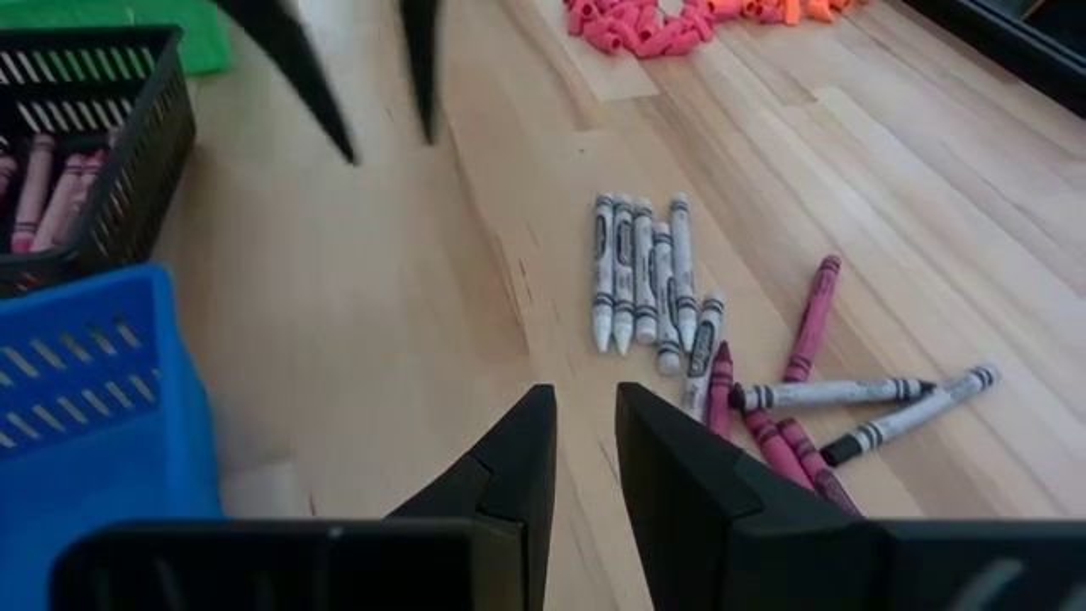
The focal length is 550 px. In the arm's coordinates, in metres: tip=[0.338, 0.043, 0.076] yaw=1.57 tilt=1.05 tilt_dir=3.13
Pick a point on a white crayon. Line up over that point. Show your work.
White crayon: at (642, 213)
Going straight down, the gripper lands at: (566, 540)
Offset right in the image: about 0.041 m
Offset up in the image: about 0.150 m
Image right, in the arm's axes = (cos(yaw), sin(yaw)) = (cos(1.57), sin(1.57)) = (0.001, 1.000)
Image up, in the arm's axes = (-sin(yaw), cos(yaw)) = (-1.000, 0.001)
Move = offset right * image right + offset up * image up = 0.041 * (0.001, 1.000) + 0.150 * (-1.000, 0.001) = (-0.150, 0.041) m
Target = tip + move = (0.338, 0.043) + (-0.150, 0.041) = (0.188, 0.084) m
Length of the move = sqrt((-0.150)^2 + 0.041^2) = 0.156 m
Lined up before the move (within 0.02 m)? 0.156 >= 0.02, so no
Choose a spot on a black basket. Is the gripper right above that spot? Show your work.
Black basket: at (92, 82)
Going straight down, the gripper lands at: (566, 540)
Offset right in the image: about -0.232 m
Offset up in the image: about 0.205 m
Image right, in the arm's axes = (cos(yaw), sin(yaw)) = (cos(1.57), sin(1.57)) = (0.001, 1.000)
Image up, in the arm's axes = (-sin(yaw), cos(yaw)) = (-1.000, 0.001)
Move = offset right * image right + offset up * image up = -0.232 * (0.001, 1.000) + 0.205 * (-1.000, 0.001) = (-0.205, -0.232) m
Target = tip + move = (0.338, 0.043) + (-0.205, -0.232) = (0.133, -0.189) m
Length of the move = sqrt((-0.205)^2 + (-0.232)^2) = 0.310 m
Lined up (within 0.02 m)? 0.310 >= 0.02, so no
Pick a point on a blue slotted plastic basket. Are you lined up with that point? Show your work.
Blue slotted plastic basket: at (107, 442)
Going straight down, the gripper lands at: (566, 540)
Offset right in the image: about -0.159 m
Offset up in the image: about 0.030 m
Image right, in the arm's axes = (cos(yaw), sin(yaw)) = (cos(1.57), sin(1.57)) = (0.001, 1.000)
Image up, in the arm's axes = (-sin(yaw), cos(yaw)) = (-1.000, 0.001)
Move = offset right * image right + offset up * image up = -0.159 * (0.001, 1.000) + 0.030 * (-1.000, 0.001) = (-0.030, -0.159) m
Target = tip + move = (0.338, 0.043) + (-0.030, -0.159) = (0.308, -0.116) m
Length of the move = sqrt((-0.030)^2 + (-0.159)^2) = 0.162 m
Lined up (within 0.02 m)? 0.162 >= 0.02, so no
